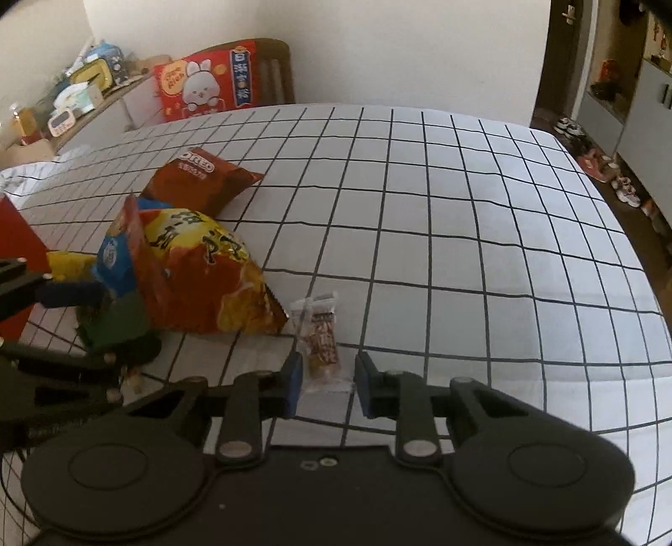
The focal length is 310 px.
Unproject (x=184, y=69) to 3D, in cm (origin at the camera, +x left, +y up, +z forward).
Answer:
(45.8, 68.4, 72.4)

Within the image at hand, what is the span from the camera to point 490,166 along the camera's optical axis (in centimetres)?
26.6

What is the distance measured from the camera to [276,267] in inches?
8.48

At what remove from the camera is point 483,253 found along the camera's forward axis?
20.6cm

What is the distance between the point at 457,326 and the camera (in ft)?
0.581

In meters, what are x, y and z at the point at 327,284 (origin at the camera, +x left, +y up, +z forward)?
(0.002, 0.002, 0.203)

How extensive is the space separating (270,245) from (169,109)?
934 mm

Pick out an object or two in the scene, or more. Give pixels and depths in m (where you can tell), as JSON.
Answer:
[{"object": "small clear-wrapped snack", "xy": [321, 340]}, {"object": "chip bag", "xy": [193, 277], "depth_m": 0.144}]

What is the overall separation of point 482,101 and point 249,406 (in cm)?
111.6

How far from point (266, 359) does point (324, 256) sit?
8.3 cm

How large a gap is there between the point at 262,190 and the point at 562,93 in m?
2.899

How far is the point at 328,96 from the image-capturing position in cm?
90.7

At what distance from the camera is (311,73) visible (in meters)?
0.844

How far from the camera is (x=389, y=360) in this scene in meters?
0.170

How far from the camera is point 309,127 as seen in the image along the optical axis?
1.090 ft

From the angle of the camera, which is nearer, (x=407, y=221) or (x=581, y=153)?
(x=407, y=221)

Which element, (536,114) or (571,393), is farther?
(536,114)
